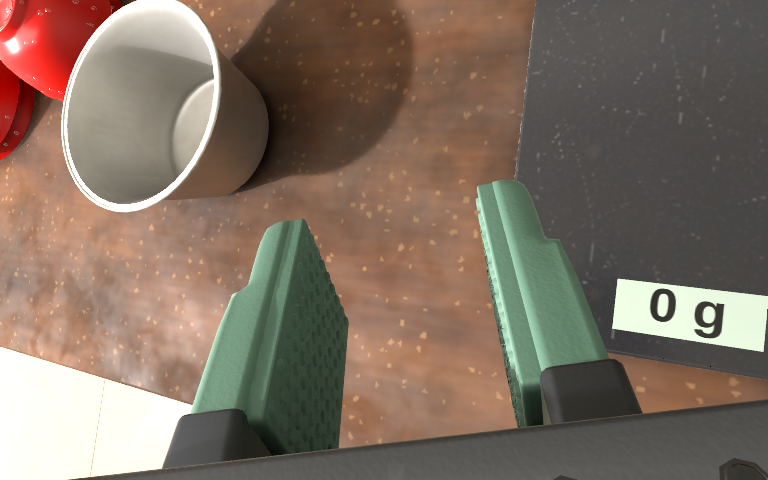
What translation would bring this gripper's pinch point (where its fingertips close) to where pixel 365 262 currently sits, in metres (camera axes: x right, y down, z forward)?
(-0.017, 0.009, 0.200)

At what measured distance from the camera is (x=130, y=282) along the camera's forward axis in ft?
1.36

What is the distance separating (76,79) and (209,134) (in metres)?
0.13

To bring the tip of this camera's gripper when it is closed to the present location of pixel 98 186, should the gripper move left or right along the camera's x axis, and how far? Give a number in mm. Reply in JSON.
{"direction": "left", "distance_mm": 186}

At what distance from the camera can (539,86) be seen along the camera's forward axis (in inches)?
10.96

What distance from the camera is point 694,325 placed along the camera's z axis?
0.24m

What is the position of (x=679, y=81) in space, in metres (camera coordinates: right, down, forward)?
(0.140, -0.075, 0.251)

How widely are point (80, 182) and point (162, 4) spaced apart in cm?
12.2

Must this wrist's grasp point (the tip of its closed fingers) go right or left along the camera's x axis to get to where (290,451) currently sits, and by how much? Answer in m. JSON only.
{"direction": "left", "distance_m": 0.021}

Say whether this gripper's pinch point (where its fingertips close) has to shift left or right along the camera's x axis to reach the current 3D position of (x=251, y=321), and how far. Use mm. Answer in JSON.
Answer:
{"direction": "left", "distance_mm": 30}

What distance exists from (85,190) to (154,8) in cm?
12.1

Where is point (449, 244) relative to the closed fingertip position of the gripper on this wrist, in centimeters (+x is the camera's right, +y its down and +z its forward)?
(3.3, -0.3, 17.8)

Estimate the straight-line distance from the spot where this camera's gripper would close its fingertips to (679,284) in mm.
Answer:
173

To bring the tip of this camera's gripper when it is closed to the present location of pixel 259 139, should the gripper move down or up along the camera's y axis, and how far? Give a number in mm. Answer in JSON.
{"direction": "up", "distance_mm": 73}

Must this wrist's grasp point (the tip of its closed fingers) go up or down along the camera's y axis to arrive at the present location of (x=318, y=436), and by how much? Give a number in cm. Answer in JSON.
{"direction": "down", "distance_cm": 3.4}

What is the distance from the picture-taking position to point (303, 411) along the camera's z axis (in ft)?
0.33

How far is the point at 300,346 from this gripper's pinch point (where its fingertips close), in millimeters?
39

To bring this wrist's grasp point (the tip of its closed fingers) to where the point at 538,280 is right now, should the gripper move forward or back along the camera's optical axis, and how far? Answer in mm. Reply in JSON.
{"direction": "back", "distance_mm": 42}

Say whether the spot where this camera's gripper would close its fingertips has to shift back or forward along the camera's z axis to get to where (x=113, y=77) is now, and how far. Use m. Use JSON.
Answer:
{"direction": "forward", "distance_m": 0.230}

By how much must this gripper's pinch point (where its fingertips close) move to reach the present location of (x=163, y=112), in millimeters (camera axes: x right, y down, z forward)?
(-171, -101, 265)
